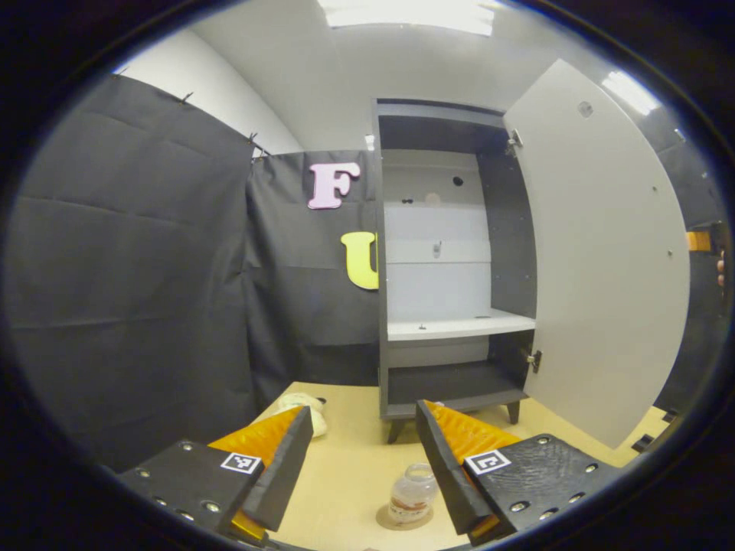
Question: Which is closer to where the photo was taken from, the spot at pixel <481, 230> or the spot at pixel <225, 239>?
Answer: the spot at pixel <481, 230>

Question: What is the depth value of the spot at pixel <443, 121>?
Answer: about 519 mm

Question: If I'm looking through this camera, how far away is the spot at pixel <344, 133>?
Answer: about 2872 mm

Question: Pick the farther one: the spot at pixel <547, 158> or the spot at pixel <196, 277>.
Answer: the spot at pixel <196, 277>

